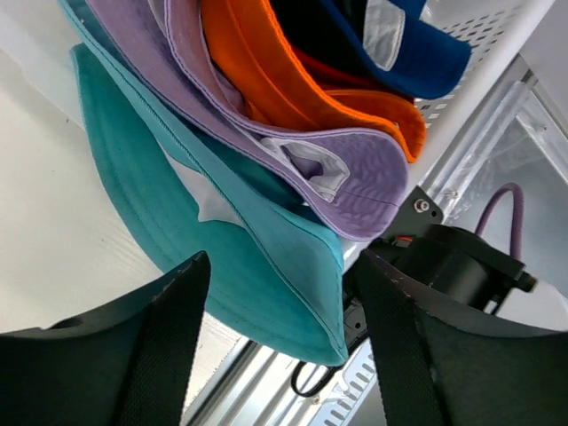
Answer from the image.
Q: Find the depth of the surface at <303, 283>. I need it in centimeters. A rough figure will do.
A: 17 centimeters
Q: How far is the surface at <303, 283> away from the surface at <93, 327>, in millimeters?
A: 111 millimeters
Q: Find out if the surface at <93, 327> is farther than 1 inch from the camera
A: Yep
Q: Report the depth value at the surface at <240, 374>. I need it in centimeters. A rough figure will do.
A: 32 centimeters
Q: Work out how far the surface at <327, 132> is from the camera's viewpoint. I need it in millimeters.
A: 182 millimeters
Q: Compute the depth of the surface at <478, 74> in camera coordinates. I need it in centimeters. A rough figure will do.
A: 26 centimeters
